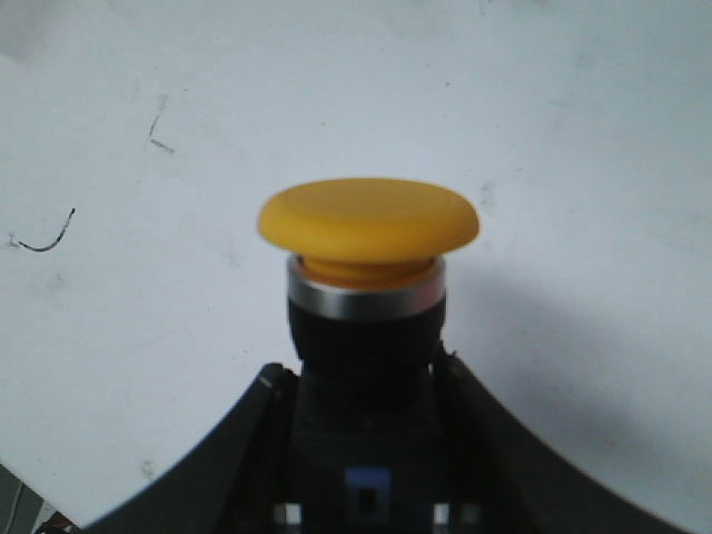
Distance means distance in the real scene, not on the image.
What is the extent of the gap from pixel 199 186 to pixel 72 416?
143 mm

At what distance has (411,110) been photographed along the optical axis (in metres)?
0.275

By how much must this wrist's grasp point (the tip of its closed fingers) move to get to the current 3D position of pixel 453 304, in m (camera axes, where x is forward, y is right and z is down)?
(0.142, 0.045, -0.008)

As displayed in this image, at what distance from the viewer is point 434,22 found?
277 millimetres

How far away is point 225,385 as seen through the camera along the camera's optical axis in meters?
0.282

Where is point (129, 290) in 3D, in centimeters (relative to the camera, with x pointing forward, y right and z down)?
(30.2, -12.2, 2.0)

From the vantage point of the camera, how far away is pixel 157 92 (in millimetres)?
312

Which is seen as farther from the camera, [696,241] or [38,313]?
[38,313]

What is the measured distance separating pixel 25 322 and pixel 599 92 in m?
0.327

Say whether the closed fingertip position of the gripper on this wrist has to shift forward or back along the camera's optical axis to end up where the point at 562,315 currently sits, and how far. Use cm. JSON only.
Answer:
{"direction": "forward", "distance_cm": 13.0}

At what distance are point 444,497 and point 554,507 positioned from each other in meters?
0.036

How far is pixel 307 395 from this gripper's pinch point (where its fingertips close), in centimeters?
1.9

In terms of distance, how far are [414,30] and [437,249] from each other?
222 millimetres

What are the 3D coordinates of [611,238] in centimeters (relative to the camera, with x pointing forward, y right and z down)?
(24.5, 11.5, -0.7)

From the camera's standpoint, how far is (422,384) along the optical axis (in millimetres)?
106

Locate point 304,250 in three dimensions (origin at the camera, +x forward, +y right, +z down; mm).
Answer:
(90, -8, -1)

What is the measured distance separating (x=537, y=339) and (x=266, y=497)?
193 millimetres

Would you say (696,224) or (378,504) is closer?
(378,504)

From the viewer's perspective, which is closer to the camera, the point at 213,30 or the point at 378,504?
the point at 378,504

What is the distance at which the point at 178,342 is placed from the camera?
0.955 ft

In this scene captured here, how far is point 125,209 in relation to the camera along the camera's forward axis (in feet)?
1.010

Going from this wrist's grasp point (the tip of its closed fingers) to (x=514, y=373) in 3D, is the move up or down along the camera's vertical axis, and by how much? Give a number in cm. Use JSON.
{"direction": "down", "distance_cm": 2.2}

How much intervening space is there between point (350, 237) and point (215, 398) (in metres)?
0.222

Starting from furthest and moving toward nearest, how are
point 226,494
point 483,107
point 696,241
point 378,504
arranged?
point 483,107 > point 696,241 > point 378,504 > point 226,494

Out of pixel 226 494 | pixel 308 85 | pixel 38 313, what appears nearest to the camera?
pixel 226 494

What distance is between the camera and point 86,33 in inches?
12.94

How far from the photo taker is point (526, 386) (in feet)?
0.810
